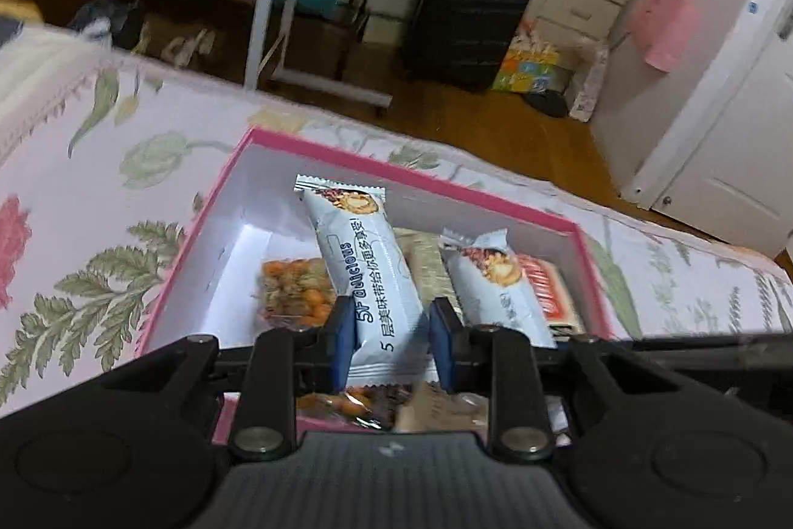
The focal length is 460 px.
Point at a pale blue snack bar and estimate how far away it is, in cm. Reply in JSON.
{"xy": [365, 271], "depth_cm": 16.7}
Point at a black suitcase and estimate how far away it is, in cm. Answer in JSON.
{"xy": [469, 9], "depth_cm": 144.1}
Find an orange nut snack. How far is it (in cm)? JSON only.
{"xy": [295, 292], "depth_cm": 32.1}
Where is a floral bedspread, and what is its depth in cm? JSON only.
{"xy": [19, 216], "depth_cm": 32.9}
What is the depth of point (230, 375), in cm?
9.2
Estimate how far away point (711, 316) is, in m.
0.49
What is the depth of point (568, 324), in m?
0.30
